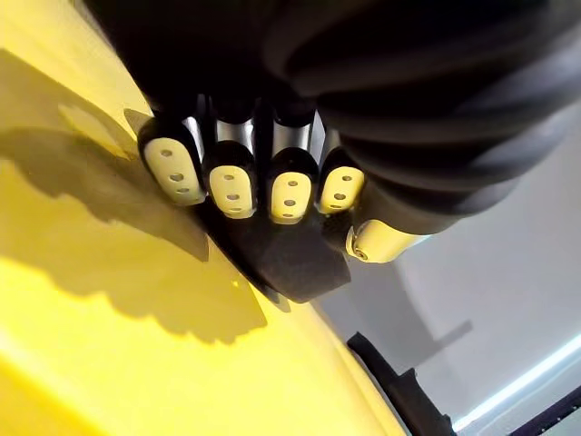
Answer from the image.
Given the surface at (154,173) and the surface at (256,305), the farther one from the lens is the surface at (256,305).
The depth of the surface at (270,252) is 145 millimeters.
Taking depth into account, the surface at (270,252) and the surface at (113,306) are 89 millimeters apart.
